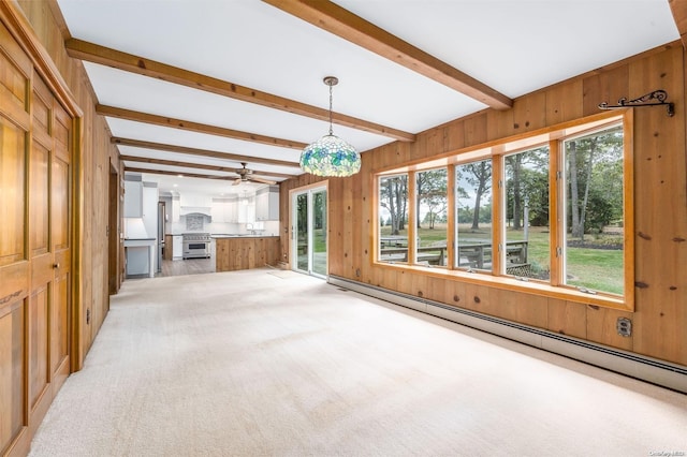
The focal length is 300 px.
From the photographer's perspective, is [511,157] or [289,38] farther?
[511,157]

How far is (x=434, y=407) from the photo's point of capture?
1917 millimetres

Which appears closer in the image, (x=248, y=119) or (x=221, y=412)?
(x=221, y=412)

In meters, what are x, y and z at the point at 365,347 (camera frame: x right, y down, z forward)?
(0.21, 1.15, 2.87)

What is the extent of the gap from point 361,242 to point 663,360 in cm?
383

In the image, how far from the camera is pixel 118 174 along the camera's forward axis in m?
5.13

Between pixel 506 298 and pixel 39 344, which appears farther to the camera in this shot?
pixel 506 298

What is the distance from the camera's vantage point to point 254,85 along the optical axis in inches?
111

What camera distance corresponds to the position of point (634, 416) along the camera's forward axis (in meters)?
1.83

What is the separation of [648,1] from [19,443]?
13.7ft

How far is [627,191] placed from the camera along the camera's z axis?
7.75 ft

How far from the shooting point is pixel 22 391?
5.00ft

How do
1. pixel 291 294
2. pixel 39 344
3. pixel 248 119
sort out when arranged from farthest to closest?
pixel 291 294, pixel 248 119, pixel 39 344

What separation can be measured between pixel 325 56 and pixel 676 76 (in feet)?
8.42

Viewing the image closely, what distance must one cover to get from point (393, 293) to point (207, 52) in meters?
3.77

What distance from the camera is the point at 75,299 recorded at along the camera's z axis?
7.70 ft

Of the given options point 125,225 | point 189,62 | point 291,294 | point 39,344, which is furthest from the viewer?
point 125,225

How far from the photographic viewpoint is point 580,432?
1.68 meters

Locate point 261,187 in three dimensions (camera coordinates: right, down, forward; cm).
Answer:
(-250, -126, 898)

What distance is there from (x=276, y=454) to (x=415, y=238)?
3608mm

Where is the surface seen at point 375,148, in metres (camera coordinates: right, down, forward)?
(0.54, -1.38, 5.09)

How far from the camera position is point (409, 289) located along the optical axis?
14.3 ft

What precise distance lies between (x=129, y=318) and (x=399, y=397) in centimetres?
353
